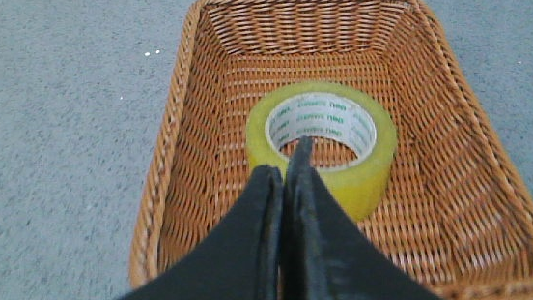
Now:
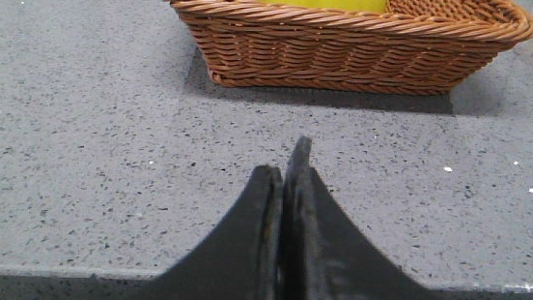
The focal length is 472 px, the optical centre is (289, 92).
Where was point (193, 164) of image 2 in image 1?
out of view
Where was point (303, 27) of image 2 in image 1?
out of view
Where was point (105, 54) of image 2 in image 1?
[90, 270]
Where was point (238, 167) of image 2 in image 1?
out of view
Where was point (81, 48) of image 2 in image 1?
[65, 261]
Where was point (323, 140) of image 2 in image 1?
out of view
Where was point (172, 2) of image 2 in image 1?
out of view
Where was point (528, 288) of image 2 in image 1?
out of view
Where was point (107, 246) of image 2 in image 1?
out of view
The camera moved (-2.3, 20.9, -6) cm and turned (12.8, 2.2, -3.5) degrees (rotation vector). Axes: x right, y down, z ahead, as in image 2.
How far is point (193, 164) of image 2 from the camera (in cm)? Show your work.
Same point in image 1: out of view, so can't triangulate
Depth: about 24.3 cm
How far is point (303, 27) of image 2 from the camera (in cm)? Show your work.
Same point in image 1: out of view, so can't triangulate
Depth: about 27.5 cm
